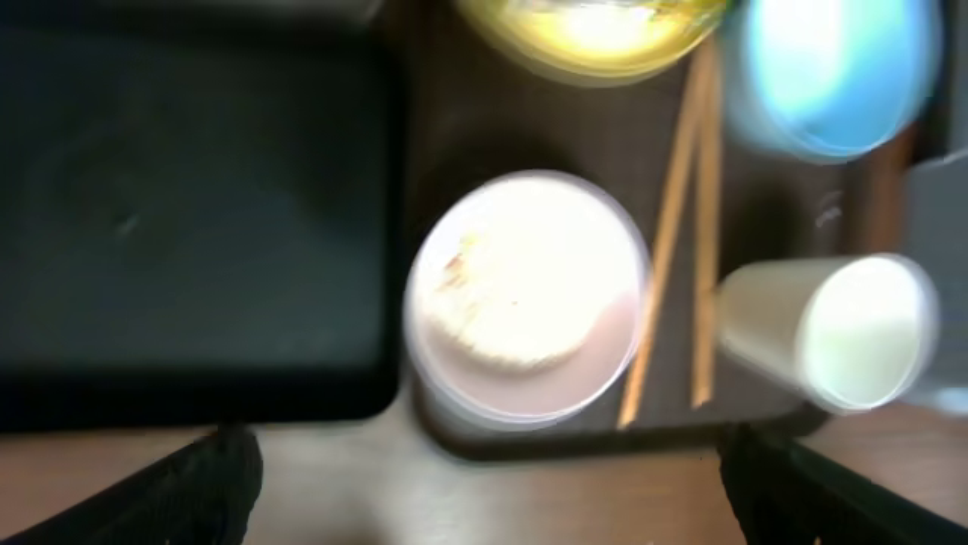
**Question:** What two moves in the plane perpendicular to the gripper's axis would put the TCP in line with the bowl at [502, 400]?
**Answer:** Right: 0.3 inches, down: 3.9 inches

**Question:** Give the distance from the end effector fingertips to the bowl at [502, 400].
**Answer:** Approximately 6.4 inches

